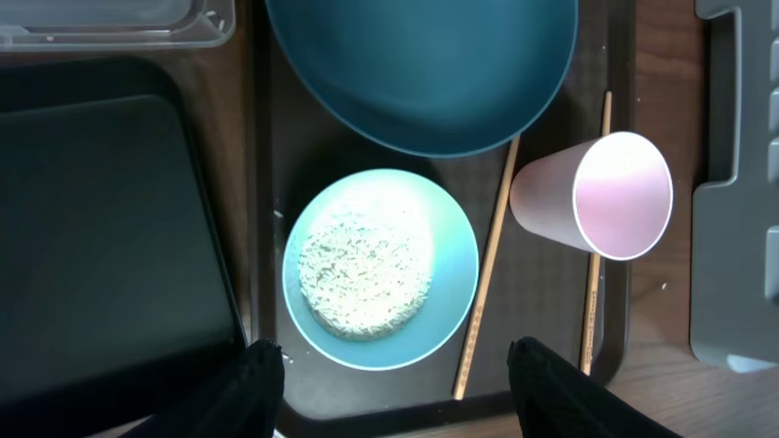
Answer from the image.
Up-down offset from the TCP line to the black tray near column 349, row 402, per the wrist camera?
Answer:
down: 16.6 cm
Check the distance from my fingertips to the pink cup near column 590, row 198.
Answer:
24.6 cm
How far to go forward till I'm level with the black tray near column 349, row 402?
Answer:
12.3 cm
